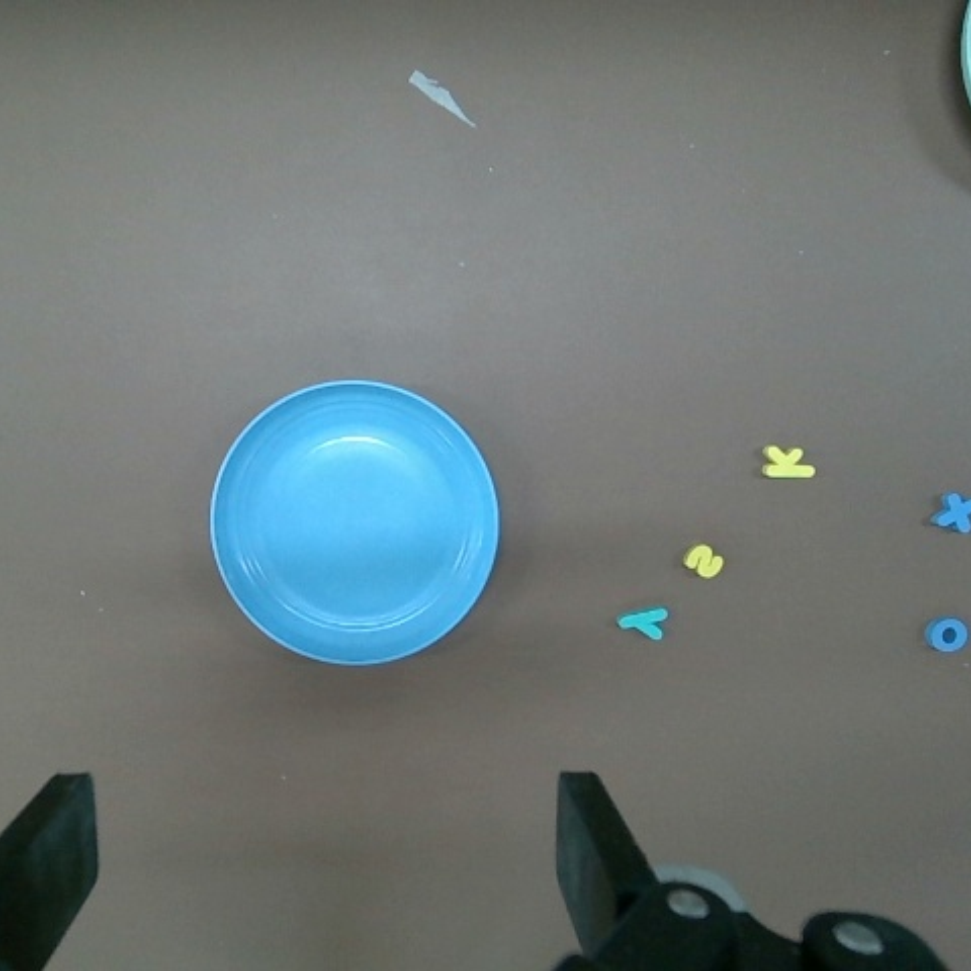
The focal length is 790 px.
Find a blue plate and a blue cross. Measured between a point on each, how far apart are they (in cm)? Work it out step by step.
Blue plate: at (357, 500), depth ≈ 55.4 cm
Blue cross: at (953, 516), depth ≈ 55.0 cm
Gap across the image ≈ 42.2 cm
Depth gap = 55.4 - 55.0 = 0.4 cm
Distance = sqrt(gap across the image^2 + depth gap^2) = sqrt(42.2^2 + 0.4^2) = 42.2 cm
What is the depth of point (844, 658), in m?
0.567
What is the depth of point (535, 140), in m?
0.527
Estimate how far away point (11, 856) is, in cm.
11.8
